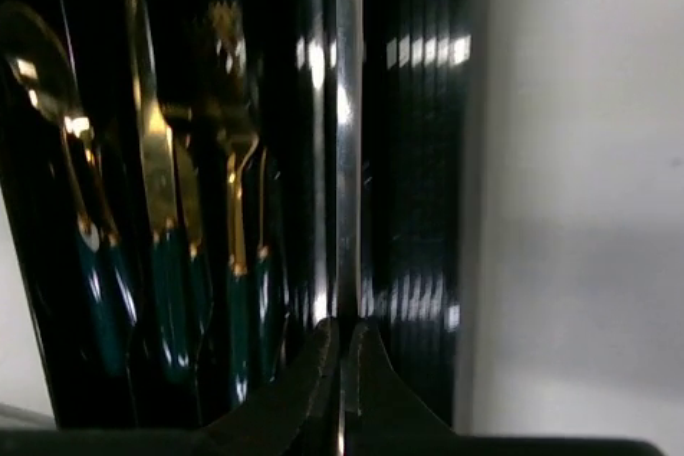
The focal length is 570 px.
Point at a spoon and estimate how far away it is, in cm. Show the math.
Location: (33, 51)
Opposite edges: (18, 3), (127, 340)
Size in the image = √((127 − 18)² + (340 − 3)²) = 354 px
Physical size ≈ 16.6 cm
Distance = focal length × physical size / size in the image = 570 × 16.6 / 354 = 26.7 cm
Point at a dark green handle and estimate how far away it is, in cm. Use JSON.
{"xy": [171, 249], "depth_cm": 28.1}
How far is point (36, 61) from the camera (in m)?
0.246
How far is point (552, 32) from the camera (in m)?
0.209
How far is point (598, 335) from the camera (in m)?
0.240
